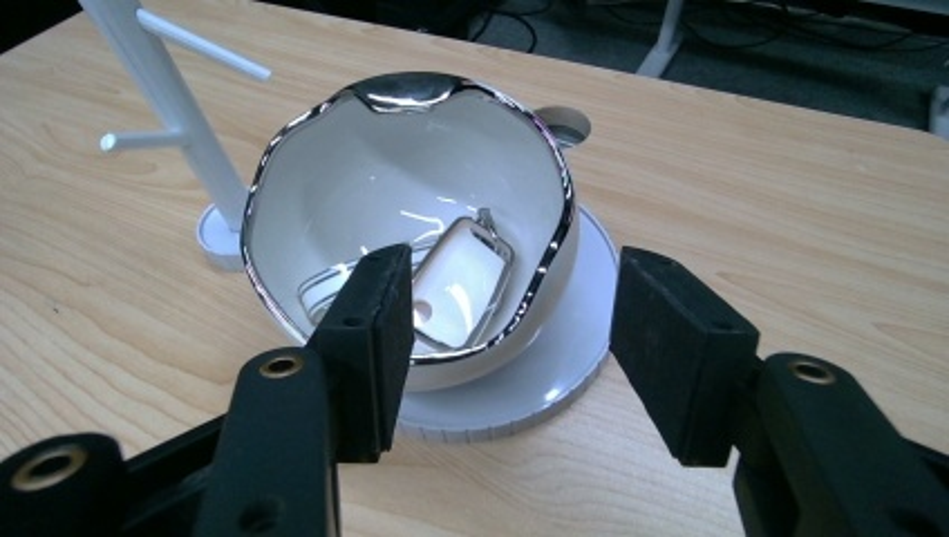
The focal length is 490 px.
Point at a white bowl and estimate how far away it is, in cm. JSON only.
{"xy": [419, 151], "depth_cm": 24.2}
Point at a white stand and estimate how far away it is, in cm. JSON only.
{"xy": [133, 27], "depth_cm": 20.1}
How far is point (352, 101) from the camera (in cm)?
20.2
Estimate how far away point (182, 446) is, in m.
0.067
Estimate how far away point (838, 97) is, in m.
1.376
